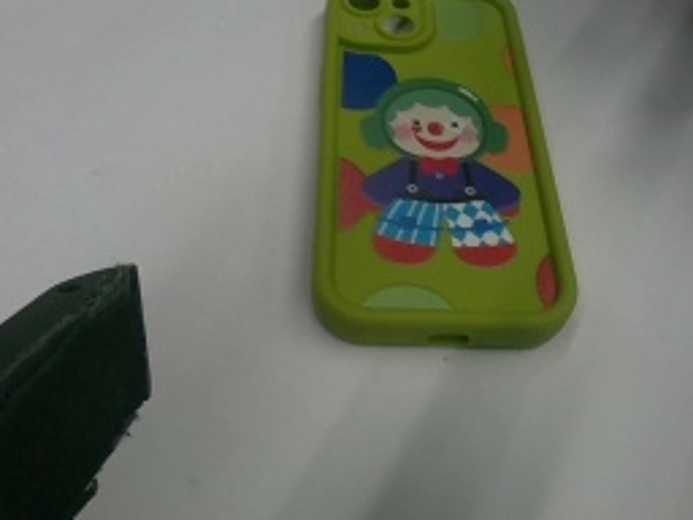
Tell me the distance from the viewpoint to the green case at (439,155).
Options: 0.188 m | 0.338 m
0.188 m
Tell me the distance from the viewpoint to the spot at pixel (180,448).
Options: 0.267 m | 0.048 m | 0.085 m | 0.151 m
0.151 m
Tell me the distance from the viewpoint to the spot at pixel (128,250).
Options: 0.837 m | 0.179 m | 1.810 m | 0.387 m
0.179 m
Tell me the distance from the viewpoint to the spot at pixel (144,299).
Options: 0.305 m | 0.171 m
0.171 m
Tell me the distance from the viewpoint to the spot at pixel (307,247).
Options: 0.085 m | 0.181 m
0.181 m
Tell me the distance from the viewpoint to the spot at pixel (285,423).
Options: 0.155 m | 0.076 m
0.155 m
